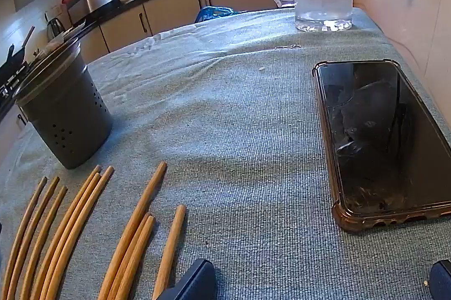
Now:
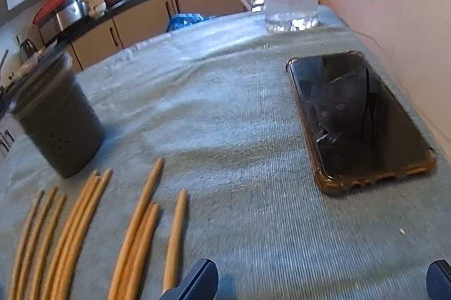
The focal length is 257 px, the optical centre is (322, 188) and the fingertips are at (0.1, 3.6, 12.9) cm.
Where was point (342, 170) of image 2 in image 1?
[364, 201]
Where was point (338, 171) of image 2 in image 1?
[360, 202]
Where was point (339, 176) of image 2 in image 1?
[361, 211]
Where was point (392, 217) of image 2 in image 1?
[417, 264]
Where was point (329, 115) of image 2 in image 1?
[357, 130]
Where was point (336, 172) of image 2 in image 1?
[357, 204]
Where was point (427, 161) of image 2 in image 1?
out of view
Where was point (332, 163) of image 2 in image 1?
[356, 193]
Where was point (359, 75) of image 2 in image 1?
[389, 84]
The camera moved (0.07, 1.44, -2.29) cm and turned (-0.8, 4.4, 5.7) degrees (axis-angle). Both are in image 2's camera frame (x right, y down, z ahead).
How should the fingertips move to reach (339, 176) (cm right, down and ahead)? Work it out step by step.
Match in image 1: (361, 211)
Lens distortion: small
Without the rotation = (361, 211) rotated by (0.8, -4.4, -5.7) degrees = (343, 204)
Disparity in y = 204 - 176 = 28 px
Pixels from centre = 204 - 188 = 16 px
Depth = (focal length · move down - pixels from centre · move ahead) / disparity = (257 · 1.44 - 16 · (-2.29)) / 28 = (370.08 - (-36.64)) / 28 = 406.72 / 28 = 14.5 cm
Right of the camera = (x - centre x) · depth / focal length = (339 - 322) · 14.5 / 257 = 1.0 cm
Down from the camera = (y - centre y) · depth / focal length = (176 - 188) · 14.5 / 257 = -0.7 cm
From the fingertips = (right, down, depth) - fingertips = (1.0, -0.7, 14.5) - (0.1, 3.6, 12.9) = (0.9, -4.3, 1.6) cm
Would the fingertips close on that exact spot? no
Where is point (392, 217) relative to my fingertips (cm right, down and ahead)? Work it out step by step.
Match in image 1: (417, 264)
Lens distortion: too large to triangulate
Depth ≈ 13.7 cm
Right of the camera = (x - centre x) · depth / focal length = (392 - 322) · 13.7 / 257 = 3.7 cm
Down from the camera = (y - centre y) · depth / focal length = (217 - 188) · 13.7 / 257 = 1.5 cm
From the fingertips = (right, down, depth) - fingertips = (3.7, 1.5, 13.7) - (0.1, 3.6, 12.9) = (3.6, -2.1, 0.8) cm
Would the fingertips close on that exact spot? maybe
